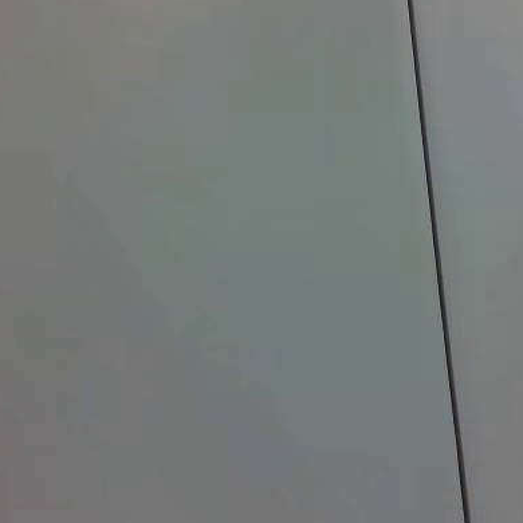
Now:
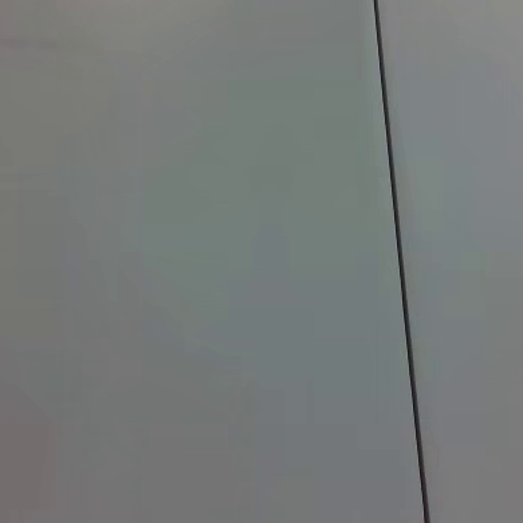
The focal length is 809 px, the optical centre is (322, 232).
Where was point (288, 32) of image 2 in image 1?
out of view
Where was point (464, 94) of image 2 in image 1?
[500, 15]
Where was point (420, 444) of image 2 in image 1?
[456, 384]
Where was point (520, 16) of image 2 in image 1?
out of view
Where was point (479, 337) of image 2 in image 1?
[518, 272]
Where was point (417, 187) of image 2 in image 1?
[451, 115]
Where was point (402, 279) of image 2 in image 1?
[436, 213]
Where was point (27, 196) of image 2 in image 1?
[38, 128]
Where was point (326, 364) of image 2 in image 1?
[356, 301]
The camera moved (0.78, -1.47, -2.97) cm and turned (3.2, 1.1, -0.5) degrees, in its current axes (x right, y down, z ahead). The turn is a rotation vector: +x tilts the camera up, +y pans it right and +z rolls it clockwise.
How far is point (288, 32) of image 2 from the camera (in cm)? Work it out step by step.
Match in image 1: out of view, so can't triangulate
Estimated depth ≈ 62.3 cm
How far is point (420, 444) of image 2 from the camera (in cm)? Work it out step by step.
Match in image 1: (456, 384)
Lens distortion: small
Without the rotation = (456, 384) rotated by (-3.2, -1.1, 0.5) degrees = (440, 432)
Disparity in x = 440 − 420 = 20 px
Pixels from centre = 440 − 322 = 118 px
Depth = (focal length × move right − pixels from centre × move ahead) ÷ disparity = (809 × 0.78 − 118 × (-2.97)) ÷ 20 = (631.02 − (-350.46)) ÷ 20 = 981.48 ÷ 20 = 49.1 cm
